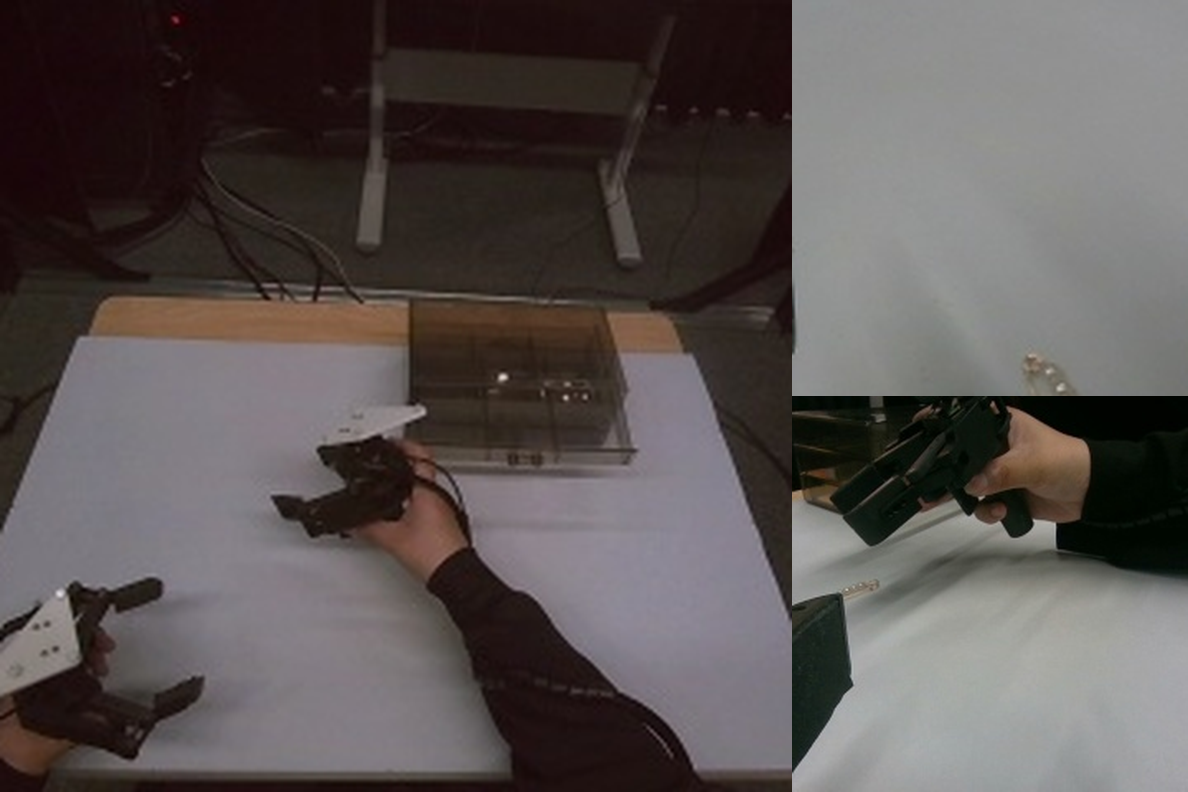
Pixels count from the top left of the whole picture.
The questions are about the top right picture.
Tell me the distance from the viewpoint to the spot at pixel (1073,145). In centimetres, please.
about 21.8 centimetres
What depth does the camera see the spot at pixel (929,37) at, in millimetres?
about 276 millimetres
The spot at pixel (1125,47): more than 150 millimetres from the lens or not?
yes
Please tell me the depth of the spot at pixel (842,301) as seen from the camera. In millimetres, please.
about 177 millimetres
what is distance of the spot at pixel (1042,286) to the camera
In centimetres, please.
about 17.7 centimetres
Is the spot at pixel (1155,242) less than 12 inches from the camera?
yes
